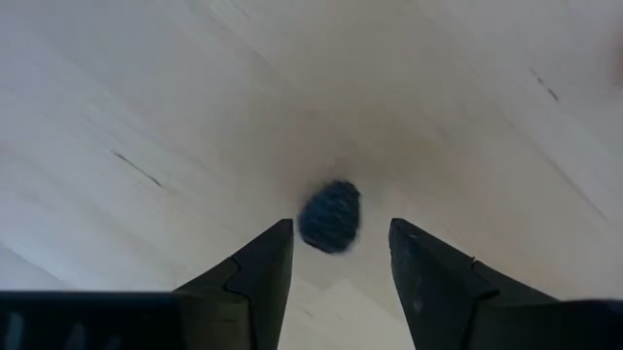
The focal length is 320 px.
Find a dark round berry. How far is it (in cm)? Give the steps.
Position in the image: (329, 216)
Edge pixels: (329, 182), (329, 253)
Apparent size = 253 − 182 = 71 px
True size ≈ 2.9 cm
Depth = focal length × true size ÷ apparent size = 320 × 2.9 ÷ 71 = 13.1 cm
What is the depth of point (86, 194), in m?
0.138
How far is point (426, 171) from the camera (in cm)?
12.9
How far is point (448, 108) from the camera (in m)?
0.120
